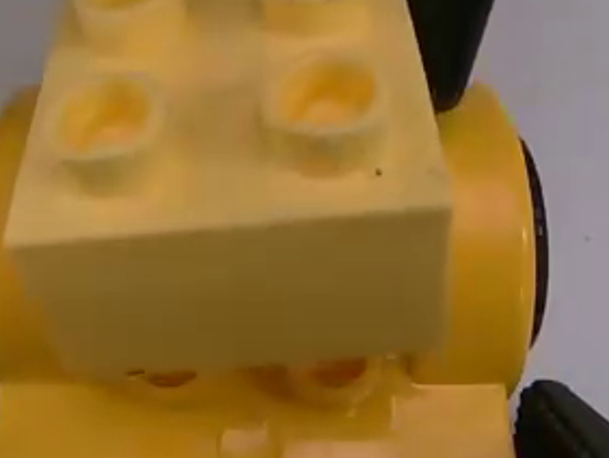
**Taking depth into account, what's the distance between pixel [277, 405] and pixel [316, 219] (inches)?**
1.0 inches

**Depth of pixel [564, 3] minus depth of pixel [22, 318] (inches)?**
1.9 inches

**From where this photo was taken, how far away is pixel [316, 219] (inches)?**
2.5 inches

**How far is pixel [579, 145] from where the picture was taken (inches)?**
4.8 inches

